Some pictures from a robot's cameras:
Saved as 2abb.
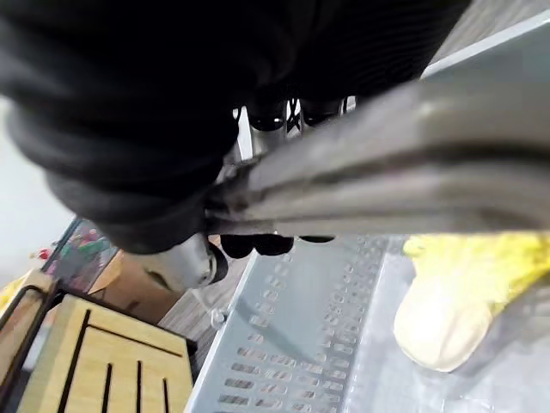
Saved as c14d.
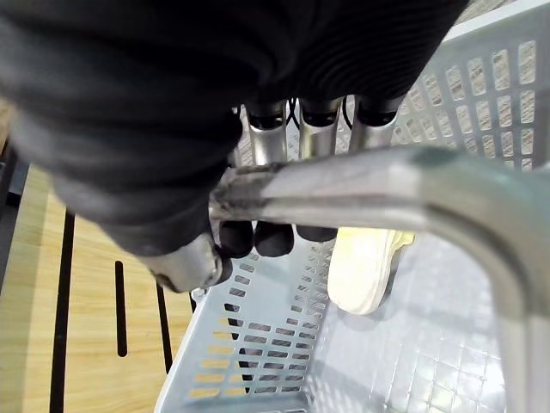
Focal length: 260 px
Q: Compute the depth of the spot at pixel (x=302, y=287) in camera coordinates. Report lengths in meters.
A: 0.331 m
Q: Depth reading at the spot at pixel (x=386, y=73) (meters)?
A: 0.076 m
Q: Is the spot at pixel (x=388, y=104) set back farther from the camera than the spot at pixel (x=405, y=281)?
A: No
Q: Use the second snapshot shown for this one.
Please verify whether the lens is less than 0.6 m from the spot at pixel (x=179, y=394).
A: Yes
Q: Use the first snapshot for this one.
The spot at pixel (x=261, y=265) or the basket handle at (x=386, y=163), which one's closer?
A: The basket handle at (x=386, y=163)
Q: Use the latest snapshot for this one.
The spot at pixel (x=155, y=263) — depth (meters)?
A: 0.085 m
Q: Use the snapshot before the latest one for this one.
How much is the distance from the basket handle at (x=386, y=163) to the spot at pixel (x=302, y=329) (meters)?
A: 0.242 m
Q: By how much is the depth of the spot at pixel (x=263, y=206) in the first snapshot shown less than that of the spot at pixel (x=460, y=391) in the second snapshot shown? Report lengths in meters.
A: 0.147 m
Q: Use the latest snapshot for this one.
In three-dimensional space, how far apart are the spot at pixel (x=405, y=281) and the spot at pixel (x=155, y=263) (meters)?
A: 0.289 m
